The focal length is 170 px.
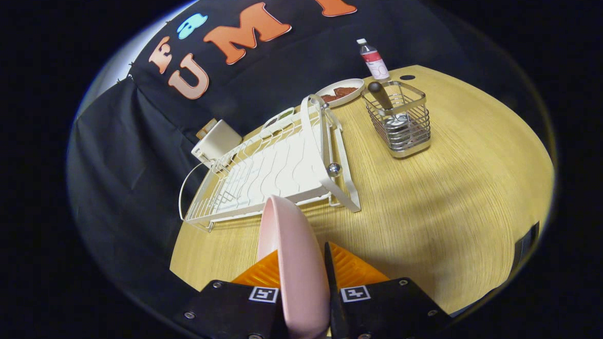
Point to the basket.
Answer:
(401,123)

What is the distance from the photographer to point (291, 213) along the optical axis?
11.7cm

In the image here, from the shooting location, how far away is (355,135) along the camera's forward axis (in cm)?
33.1

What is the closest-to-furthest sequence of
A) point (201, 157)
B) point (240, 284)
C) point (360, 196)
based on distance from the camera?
point (240, 284), point (360, 196), point (201, 157)

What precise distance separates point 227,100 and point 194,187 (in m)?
0.638

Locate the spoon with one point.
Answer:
(383,99)

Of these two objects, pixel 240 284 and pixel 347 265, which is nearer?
pixel 240 284

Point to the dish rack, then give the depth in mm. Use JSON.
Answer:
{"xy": [273, 169], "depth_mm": 399}

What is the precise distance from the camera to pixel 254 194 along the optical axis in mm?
375

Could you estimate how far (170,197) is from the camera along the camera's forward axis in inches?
30.88

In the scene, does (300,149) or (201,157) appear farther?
(201,157)

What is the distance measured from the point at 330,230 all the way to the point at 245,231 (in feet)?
0.625

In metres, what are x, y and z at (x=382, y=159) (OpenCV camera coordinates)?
(0.130, -0.019, 0.248)

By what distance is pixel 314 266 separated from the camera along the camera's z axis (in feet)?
0.266

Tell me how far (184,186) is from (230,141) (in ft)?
1.849

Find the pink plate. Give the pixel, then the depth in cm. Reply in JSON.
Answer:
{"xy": [294, 262], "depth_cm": 7.9}

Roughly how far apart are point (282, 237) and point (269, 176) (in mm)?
303

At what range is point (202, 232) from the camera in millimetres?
417

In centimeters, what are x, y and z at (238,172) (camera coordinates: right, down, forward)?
(-19.5, 0.9, 49.7)

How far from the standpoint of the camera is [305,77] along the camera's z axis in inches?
24.04

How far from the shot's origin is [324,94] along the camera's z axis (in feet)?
1.849
